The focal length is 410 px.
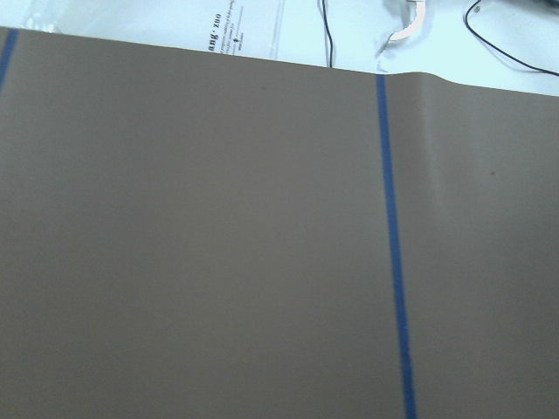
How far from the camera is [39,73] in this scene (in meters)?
0.433

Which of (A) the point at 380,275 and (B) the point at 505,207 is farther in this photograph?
(B) the point at 505,207

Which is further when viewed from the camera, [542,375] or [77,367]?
[542,375]

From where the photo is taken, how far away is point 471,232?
41.5 centimetres

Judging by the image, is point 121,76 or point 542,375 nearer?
point 542,375

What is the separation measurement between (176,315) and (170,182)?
0.132m

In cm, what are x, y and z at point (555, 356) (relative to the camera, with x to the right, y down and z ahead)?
(25.4, 13.4, 37.2)

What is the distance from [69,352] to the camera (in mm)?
338

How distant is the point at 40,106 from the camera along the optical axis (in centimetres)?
42.3

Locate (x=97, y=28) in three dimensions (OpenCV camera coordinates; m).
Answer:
(-0.227, -0.229, 0.504)

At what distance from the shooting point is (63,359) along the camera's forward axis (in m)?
0.335

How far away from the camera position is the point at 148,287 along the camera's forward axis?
37.0 cm

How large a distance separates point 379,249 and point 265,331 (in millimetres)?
134

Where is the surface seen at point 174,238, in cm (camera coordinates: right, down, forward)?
(-10.1, 2.6, 38.9)

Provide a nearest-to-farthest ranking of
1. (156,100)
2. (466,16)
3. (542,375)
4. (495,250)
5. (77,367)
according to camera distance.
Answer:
(77,367) < (542,375) < (495,250) < (156,100) < (466,16)

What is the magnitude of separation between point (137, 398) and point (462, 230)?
13.45 inches

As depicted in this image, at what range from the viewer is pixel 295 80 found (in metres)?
0.459

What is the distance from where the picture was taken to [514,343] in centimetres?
37.5

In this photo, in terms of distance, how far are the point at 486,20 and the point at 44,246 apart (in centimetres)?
62.9

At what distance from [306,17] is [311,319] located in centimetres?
40.1

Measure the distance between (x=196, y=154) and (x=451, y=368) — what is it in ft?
1.049

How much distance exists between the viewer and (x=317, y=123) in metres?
0.443

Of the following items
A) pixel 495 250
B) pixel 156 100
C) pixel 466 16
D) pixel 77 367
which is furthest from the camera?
pixel 466 16
